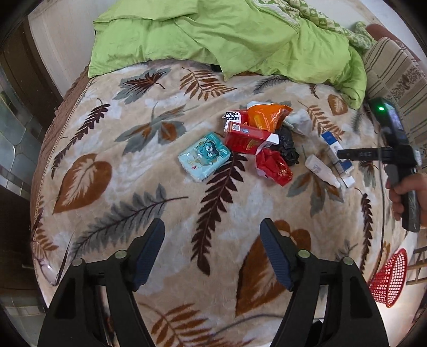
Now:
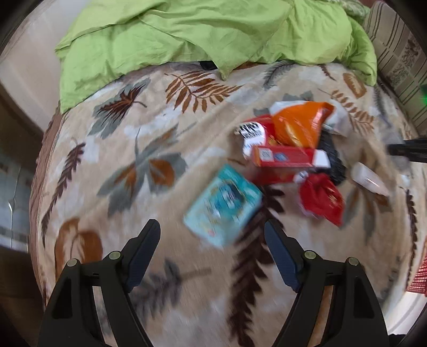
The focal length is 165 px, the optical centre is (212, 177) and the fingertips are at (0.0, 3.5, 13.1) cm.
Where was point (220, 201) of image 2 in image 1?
[203, 150]
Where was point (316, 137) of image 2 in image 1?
[274, 126]
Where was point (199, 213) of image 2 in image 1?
[189, 153]
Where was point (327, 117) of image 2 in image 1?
[286, 116]
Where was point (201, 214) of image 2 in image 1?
[190, 154]
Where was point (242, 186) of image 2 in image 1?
[219, 146]
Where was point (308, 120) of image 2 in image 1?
[270, 114]
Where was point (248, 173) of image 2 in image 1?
[225, 141]
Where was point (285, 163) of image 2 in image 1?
[247, 134]
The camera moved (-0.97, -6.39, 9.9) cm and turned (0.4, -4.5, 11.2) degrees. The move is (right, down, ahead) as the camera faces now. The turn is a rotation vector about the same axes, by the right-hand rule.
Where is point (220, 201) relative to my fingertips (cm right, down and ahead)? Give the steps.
In image 1: (203, 150)
Lens distortion: small
With the camera's turn undone = (203, 150) rotated by (-0.4, 4.5, -11.2) degrees = (211, 152)
Shift in y = 152 − 201 = -49 px
Pixels from centre = 152 − 177 = -25 px
Depth = (focal length × move down − pixels from centre × move ahead) ÷ shift = (165 × (-6.39) − (-25) × 9.9) ÷ (-49) = (-1054.35 − (-247.5)) ÷ (-49) = -806.85 ÷ (-49) = 16.5 cm
Right of the camera = (x − centre x) × depth ÷ focal length = (220 − 212) × 16.5 ÷ 165 = 0.8 cm
Down from the camera = (y − centre y) × depth ÷ focal length = (201 − 177) × 16.5 ÷ 165 = 2.4 cm
Offset = (right, down, depth) − fingertips = (0.8, 2.4, 16.5) − (0.0, 3.5, 13.1) = (0.8, -1.1, 3.4) cm
Between the fingers? no
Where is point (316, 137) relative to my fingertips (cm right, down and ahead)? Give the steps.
In image 1: (274, 126)
Lens distortion: too large to triangulate
Estimated depth ≈ 15.2 cm
Right of the camera ≈ 11.5 cm
Down from the camera ≈ -4.5 cm
Offset = (right, down, depth) − fingertips = (11.5, -4.5, 15.2) − (0.0, 3.5, 13.1) = (11.5, -8.0, 2.1) cm
Between the fingers? no
